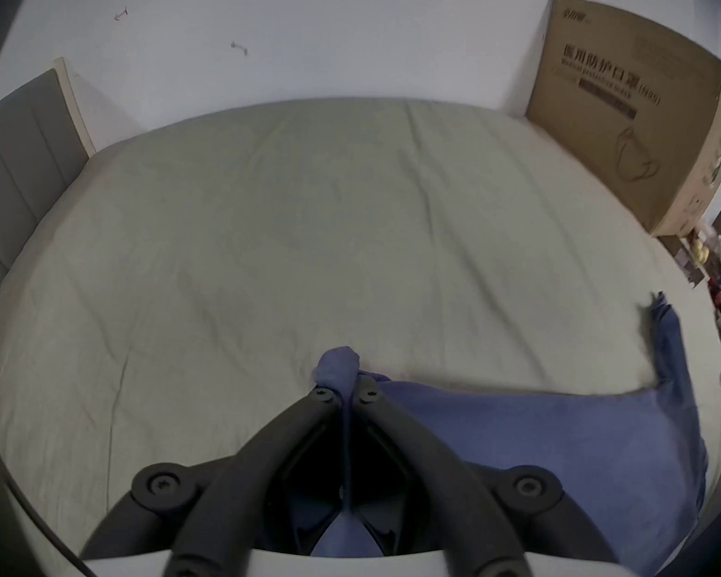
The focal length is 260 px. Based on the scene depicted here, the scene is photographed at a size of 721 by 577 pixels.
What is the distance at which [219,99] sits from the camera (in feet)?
1.703

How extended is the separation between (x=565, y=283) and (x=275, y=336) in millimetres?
314

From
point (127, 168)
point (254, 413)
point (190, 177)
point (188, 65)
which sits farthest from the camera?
point (188, 65)

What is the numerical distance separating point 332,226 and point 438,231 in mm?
117

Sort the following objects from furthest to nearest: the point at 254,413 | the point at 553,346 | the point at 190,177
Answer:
1. the point at 190,177
2. the point at 553,346
3. the point at 254,413

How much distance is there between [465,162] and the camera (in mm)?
378

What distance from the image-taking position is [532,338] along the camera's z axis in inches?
8.26

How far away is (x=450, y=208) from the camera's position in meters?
0.303

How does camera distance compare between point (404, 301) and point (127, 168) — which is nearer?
point (404, 301)

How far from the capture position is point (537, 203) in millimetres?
332

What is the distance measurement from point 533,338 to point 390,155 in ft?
1.062

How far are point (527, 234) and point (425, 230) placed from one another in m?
0.143

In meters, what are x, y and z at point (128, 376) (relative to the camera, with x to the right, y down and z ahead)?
(-0.203, 0.085, 0.165)

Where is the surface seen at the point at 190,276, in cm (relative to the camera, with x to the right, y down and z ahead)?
(-17.1, -0.8, 22.8)

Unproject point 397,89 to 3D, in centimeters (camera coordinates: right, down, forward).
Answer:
(11.3, -55.5, 59.2)

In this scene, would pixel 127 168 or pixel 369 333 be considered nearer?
pixel 369 333

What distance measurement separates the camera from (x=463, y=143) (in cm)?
42.6

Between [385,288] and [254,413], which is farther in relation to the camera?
[385,288]

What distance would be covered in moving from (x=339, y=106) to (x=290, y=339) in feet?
1.832

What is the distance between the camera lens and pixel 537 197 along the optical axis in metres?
0.341

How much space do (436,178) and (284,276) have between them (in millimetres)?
252

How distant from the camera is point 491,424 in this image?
160 mm

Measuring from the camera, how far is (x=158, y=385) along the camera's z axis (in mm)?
166
